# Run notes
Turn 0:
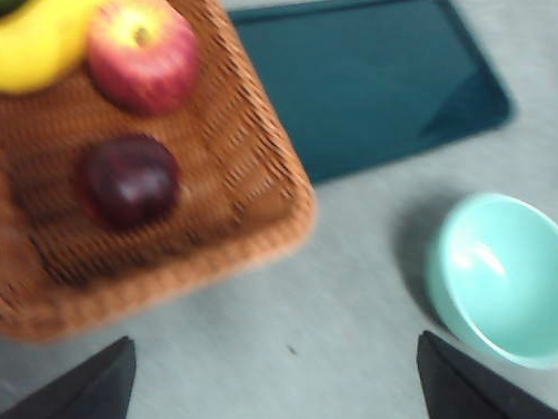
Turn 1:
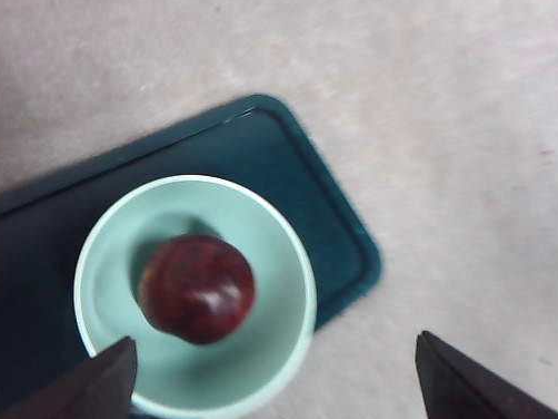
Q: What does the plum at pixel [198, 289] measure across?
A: about 6.1 cm
